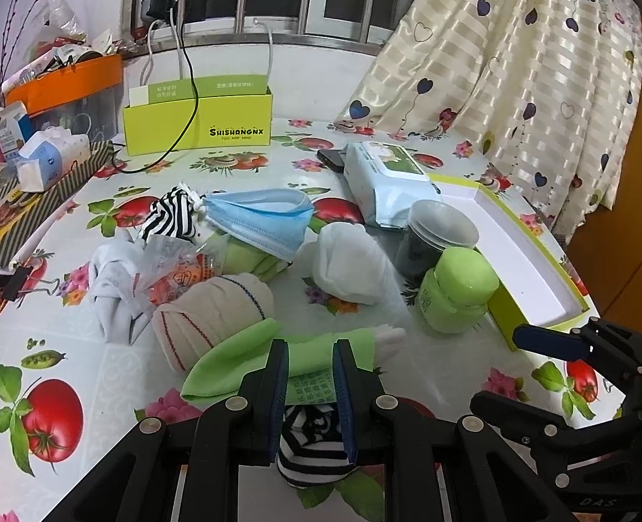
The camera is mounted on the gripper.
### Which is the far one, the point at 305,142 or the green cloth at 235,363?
the point at 305,142

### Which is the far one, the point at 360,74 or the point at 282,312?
the point at 360,74

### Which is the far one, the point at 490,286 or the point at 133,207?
the point at 133,207

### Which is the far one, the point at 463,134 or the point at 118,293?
the point at 463,134

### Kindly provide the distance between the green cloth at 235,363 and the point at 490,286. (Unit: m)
0.182 m

